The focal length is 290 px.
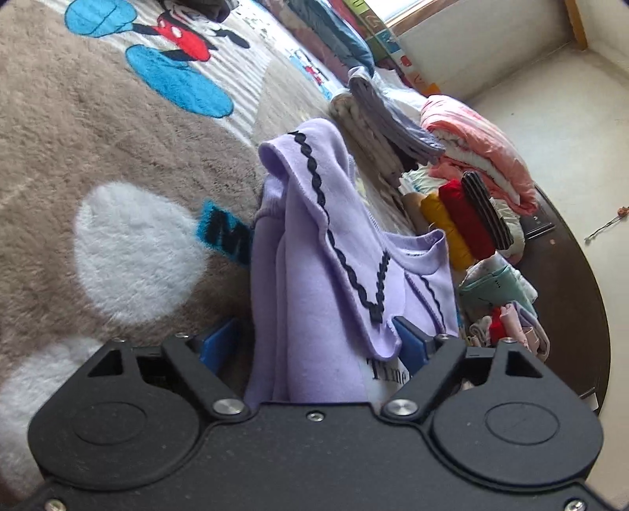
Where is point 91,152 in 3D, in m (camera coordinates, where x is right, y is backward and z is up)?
(-0.110, -0.105, 0.049)

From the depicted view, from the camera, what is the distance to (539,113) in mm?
1279

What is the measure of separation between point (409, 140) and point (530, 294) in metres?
0.523

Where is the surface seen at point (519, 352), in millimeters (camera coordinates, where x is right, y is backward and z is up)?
(66, -74, -32)

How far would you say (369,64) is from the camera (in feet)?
3.770

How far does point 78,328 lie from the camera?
2.95 inches

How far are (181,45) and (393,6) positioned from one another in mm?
1791

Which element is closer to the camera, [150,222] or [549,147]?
[150,222]

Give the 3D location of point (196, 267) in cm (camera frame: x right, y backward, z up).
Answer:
(-5.9, -13.6, -0.7)

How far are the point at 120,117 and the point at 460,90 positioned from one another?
7.203 feet

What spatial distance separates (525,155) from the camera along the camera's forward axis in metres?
1.289

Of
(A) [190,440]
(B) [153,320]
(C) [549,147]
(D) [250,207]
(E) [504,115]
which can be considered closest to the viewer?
(A) [190,440]

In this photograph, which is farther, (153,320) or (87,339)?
(153,320)

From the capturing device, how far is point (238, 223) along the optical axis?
0.176 metres

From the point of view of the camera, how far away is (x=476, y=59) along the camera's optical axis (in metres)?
1.467

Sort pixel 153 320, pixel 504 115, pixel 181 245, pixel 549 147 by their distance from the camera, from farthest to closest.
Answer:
1. pixel 504 115
2. pixel 549 147
3. pixel 181 245
4. pixel 153 320

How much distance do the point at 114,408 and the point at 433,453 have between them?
6.9cm

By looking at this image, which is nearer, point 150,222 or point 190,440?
point 190,440

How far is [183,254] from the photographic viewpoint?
0.434 feet

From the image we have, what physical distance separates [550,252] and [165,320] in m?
1.388

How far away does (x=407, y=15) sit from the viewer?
4.160 feet

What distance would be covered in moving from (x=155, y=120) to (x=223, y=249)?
0.096 metres

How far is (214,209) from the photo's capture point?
0.536ft
